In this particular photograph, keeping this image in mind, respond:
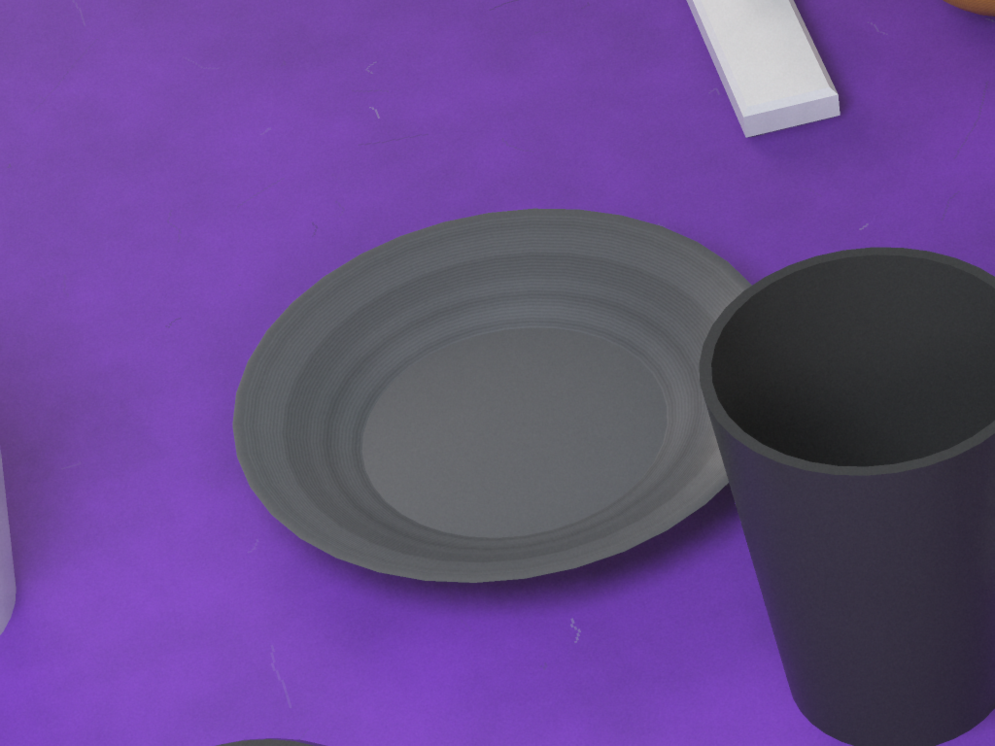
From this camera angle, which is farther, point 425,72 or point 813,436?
point 425,72

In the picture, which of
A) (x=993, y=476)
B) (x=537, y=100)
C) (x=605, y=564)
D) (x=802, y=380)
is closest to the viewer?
(x=993, y=476)

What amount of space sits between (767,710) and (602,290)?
0.546ft

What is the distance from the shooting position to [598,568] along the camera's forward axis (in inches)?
38.21

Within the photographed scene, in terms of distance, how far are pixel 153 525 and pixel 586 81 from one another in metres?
0.224

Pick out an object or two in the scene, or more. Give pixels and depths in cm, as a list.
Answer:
- plate (491, 396): 102.3 cm

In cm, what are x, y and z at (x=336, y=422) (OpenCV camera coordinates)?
(-4.6, 1.4, 101.8)

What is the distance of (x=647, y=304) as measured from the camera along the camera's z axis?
1033 millimetres

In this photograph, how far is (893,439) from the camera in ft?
3.005

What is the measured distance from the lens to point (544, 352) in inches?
40.71

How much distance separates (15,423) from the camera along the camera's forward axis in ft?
3.442

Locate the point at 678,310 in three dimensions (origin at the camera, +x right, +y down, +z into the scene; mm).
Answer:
(52, -18, 1026)

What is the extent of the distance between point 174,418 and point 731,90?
0.672 feet

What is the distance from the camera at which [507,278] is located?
104.9 cm

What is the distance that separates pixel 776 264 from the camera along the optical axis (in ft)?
3.461

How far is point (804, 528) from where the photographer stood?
0.849 metres

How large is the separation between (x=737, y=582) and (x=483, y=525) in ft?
0.243

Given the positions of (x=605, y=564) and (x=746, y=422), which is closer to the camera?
(x=746, y=422)
